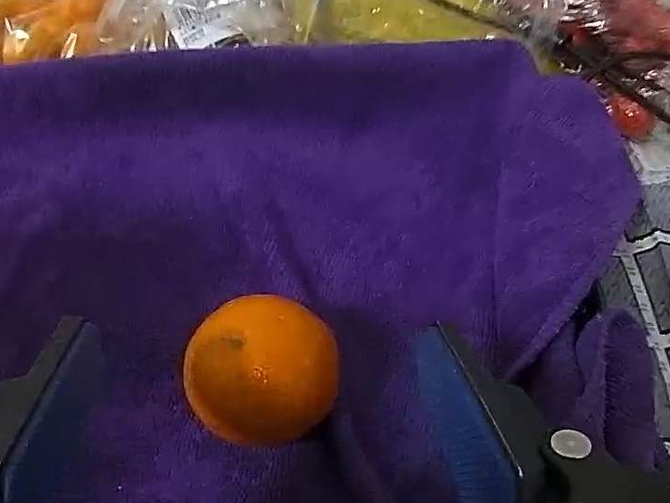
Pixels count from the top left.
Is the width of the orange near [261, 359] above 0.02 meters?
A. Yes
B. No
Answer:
A. Yes
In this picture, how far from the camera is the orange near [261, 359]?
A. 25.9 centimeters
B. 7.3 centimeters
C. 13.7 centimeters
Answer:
C. 13.7 centimeters
